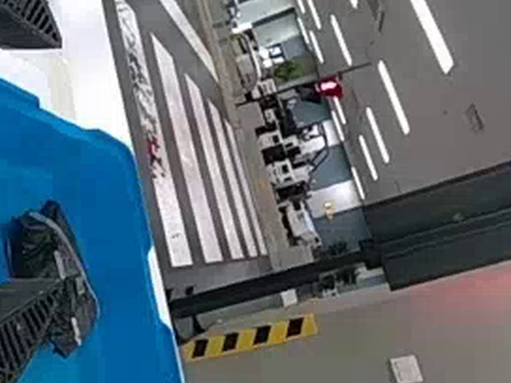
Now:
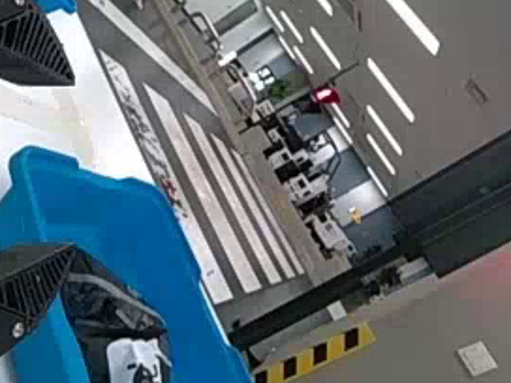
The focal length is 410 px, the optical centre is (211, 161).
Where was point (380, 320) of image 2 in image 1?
[327, 315]
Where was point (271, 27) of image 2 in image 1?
[293, 6]
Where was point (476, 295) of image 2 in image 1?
[421, 313]
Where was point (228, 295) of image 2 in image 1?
[188, 261]
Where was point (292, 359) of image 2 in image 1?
[234, 334]
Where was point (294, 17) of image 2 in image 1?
[317, 2]
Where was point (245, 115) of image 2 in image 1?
[246, 89]
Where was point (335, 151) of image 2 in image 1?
[325, 144]
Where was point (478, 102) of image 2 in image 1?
[474, 129]
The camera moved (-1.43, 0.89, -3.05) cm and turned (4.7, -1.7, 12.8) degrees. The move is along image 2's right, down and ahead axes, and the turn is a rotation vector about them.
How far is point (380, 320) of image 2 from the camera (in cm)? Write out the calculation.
Match in image 1: (327, 315)
Lens distortion: small
Corrected for the turn = (327, 315) rotated by (-4.7, 1.7, -12.8) degrees = (381, 324)
Disparity in y = 324 - 320 = 4 px, too small to triangulate
Depth ≈ 215.4 cm
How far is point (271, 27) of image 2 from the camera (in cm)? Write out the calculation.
Match in image 1: (293, 6)
Lens distortion: small
Corrected for the turn = (293, 6) rotated by (-4.7, 1.7, -12.8) degrees = (271, 27)
Disparity in x = 271 - 271 = 0 px, too small to triangulate
Depth ≈ 777.6 cm
